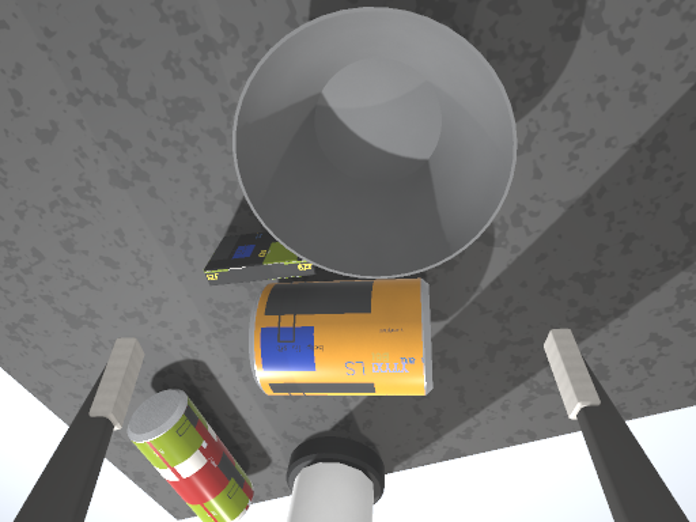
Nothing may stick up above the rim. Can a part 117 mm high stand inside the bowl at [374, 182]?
no
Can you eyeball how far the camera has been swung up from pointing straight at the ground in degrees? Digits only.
34
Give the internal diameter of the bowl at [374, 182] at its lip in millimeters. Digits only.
129
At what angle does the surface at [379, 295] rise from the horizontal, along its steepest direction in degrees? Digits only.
84
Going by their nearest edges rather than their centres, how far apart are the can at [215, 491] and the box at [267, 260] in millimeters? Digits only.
145
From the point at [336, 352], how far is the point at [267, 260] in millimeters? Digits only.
69
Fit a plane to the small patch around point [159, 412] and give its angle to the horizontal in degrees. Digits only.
90
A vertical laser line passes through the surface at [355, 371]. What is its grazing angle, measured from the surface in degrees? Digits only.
83
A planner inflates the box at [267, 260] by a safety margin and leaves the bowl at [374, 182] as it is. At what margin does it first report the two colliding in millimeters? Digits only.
18
